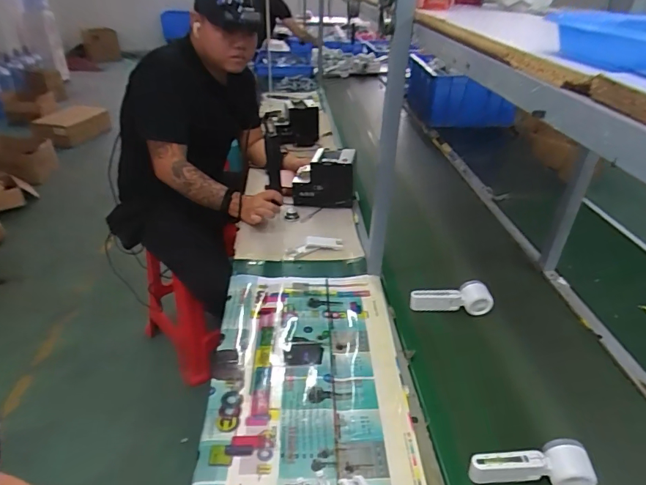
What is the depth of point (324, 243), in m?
1.157
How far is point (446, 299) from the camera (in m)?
0.952
